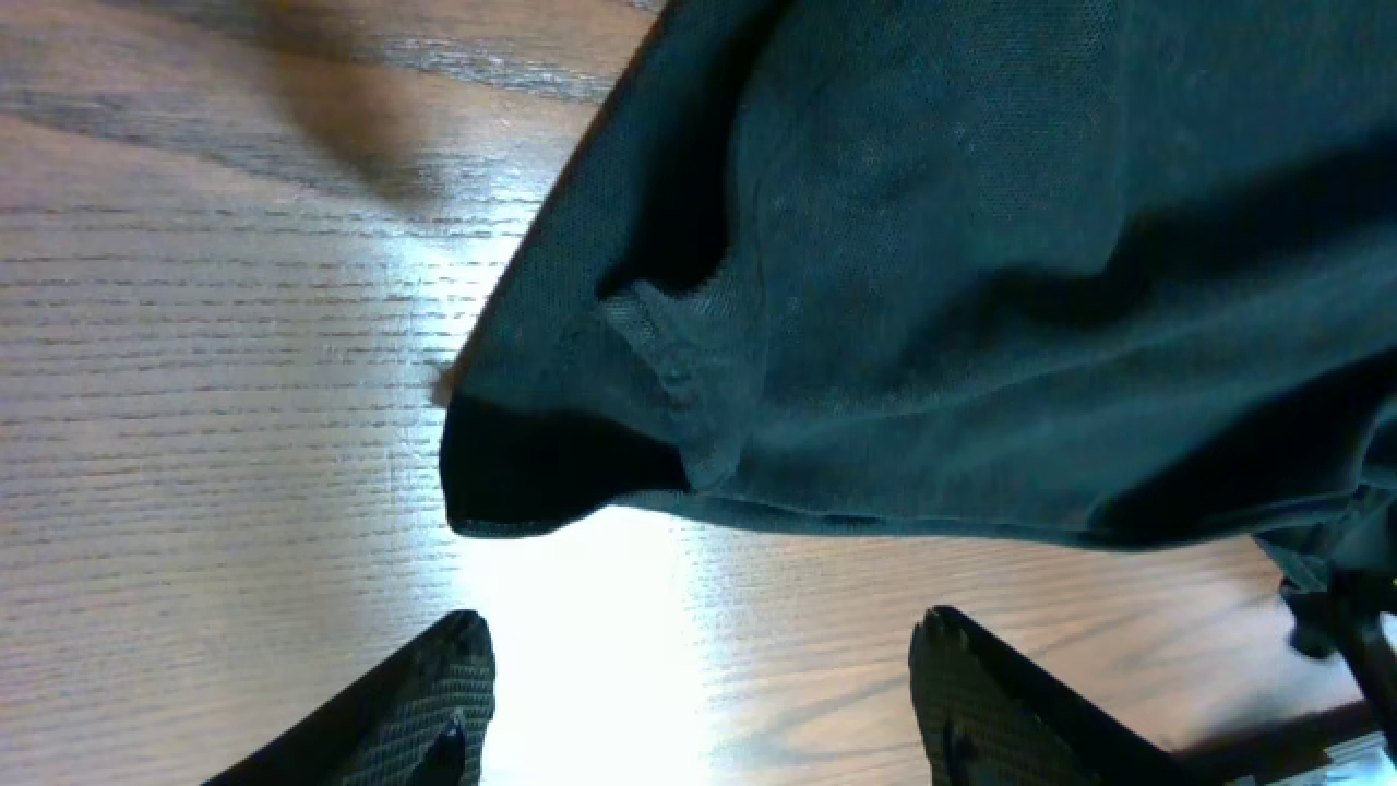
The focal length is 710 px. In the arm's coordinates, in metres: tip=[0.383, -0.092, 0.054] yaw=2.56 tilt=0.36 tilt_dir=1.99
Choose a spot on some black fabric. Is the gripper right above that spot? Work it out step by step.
Black fabric: at (948, 282)
Where the gripper would land: (605, 377)
Gap right in the picture ≈ 0.076 m
Gap up in the picture ≈ 0.012 m
Picture right, in the arm's axes = (cos(yaw), sin(yaw)) = (cos(2.56), sin(2.56)) = (-0.836, 0.549)
Picture up, in the arm's axes = (-sin(yaw), cos(yaw)) = (-0.549, -0.836)
Move = gap right × picture right + gap up × picture up = 0.076 × (-0.836, 0.549) + 0.012 × (-0.549, -0.836) = (-0.070, 0.032) m
New position = tip + move = (0.383, -0.092) + (-0.070, 0.032) = (0.313, -0.060) m
Length of the move = √((-0.070)² + 0.032²) = 0.077 m
Lined up (within 0.02 m)? 0.077 ≥ 0.02, so no
